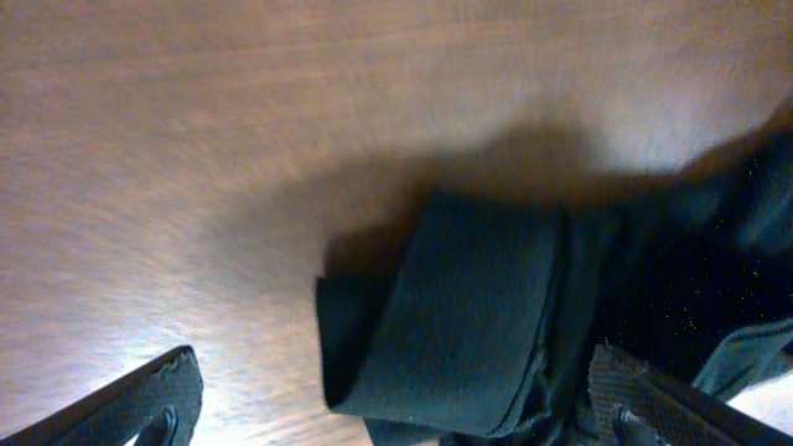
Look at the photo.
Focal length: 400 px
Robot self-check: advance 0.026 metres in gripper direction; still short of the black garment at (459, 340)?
Yep
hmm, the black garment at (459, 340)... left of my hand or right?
right
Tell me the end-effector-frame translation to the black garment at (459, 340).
Right by 0.024 metres, down by 0.032 metres and forward by 0.045 metres
